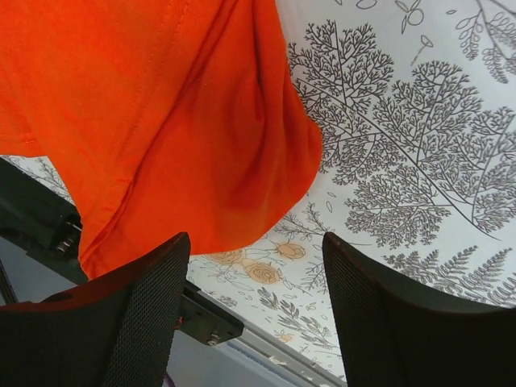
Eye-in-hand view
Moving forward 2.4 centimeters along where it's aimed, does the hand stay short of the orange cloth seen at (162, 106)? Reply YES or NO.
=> YES.
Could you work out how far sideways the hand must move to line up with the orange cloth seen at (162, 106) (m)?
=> Maybe 0.047 meters left.
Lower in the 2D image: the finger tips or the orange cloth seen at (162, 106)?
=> The finger tips are lower in the 2D image.
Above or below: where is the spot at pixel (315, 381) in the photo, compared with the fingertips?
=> The spot at pixel (315, 381) appears below the fingertips in the photo.
